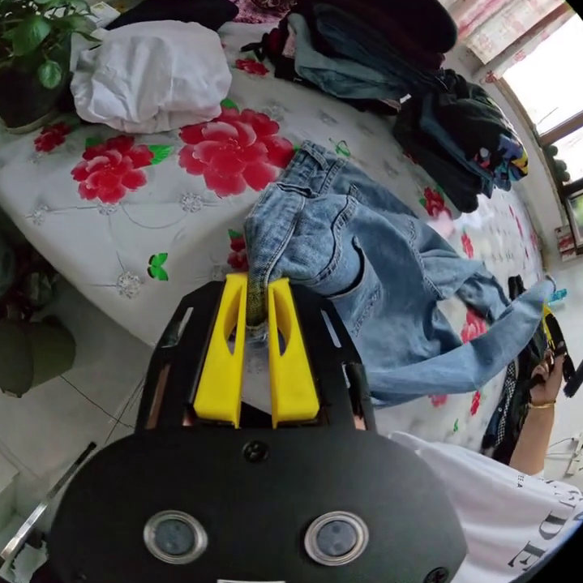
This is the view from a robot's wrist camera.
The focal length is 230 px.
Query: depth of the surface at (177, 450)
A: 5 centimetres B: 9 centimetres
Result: A
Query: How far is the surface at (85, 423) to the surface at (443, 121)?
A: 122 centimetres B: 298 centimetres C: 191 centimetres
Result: C
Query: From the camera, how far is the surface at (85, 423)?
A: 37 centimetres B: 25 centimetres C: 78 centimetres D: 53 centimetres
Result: C
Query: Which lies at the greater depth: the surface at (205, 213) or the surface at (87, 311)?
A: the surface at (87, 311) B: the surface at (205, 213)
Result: A
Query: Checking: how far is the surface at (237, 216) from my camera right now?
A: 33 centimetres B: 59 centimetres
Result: A
